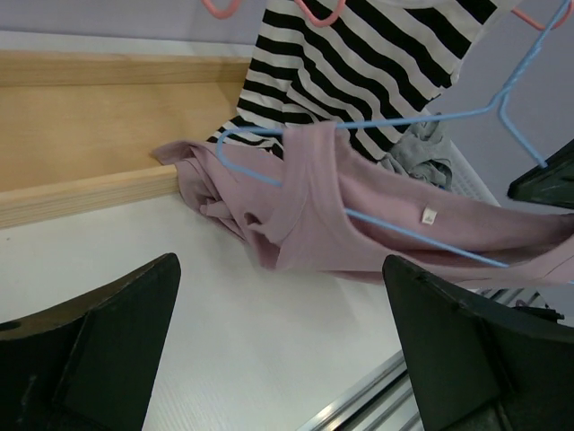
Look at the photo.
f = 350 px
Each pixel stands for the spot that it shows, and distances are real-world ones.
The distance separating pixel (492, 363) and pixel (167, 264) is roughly 0.108 m.
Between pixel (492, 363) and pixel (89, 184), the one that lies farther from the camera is pixel (89, 184).
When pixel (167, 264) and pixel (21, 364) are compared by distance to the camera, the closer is pixel (21, 364).
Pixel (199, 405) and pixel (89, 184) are 0.286 m apart.
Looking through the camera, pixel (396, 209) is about 0.344 m away.
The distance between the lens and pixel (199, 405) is 0.388 m.
